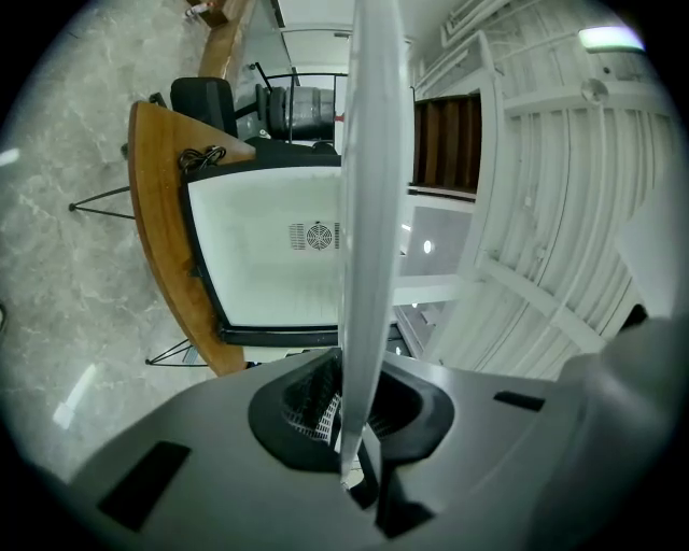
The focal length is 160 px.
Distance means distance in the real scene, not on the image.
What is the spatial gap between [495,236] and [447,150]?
117.3 centimetres

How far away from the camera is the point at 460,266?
1.729 m

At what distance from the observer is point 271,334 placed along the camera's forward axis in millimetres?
396

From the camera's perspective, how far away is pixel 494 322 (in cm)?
144.2

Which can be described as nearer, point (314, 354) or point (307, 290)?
point (314, 354)

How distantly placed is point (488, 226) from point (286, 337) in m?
1.930

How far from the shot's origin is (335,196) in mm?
464

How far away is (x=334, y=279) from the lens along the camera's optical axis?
59.7cm

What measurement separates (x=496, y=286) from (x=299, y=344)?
6.941 ft

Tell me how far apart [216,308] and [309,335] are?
264mm

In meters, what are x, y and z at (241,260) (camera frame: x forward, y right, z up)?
(0.473, -0.336, 0.041)

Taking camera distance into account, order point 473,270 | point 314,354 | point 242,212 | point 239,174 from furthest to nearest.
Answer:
1. point 473,270
2. point 242,212
3. point 239,174
4. point 314,354

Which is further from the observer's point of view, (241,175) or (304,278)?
(304,278)

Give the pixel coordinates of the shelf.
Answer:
(370, 194)

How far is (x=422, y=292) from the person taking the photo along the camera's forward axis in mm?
1632

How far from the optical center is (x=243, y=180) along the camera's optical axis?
261mm

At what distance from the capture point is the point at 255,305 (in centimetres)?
45.1

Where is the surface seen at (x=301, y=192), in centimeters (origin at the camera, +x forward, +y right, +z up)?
(44.7, -13.0, 24.4)
